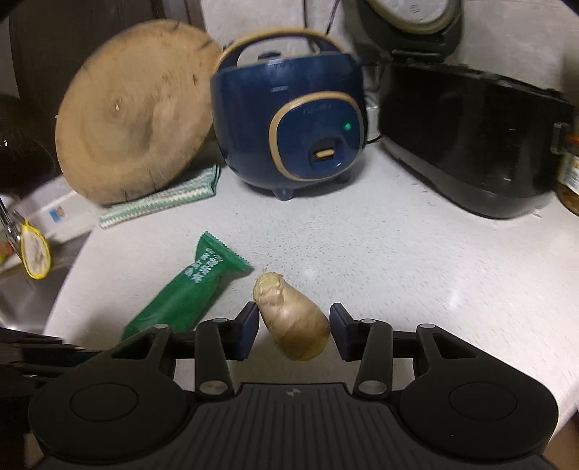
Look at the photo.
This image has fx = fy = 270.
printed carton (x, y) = Not in frame
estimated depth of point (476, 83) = 18.3cm
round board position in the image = (134, 123)
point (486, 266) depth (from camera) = 21.3cm
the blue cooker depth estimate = 25.4cm
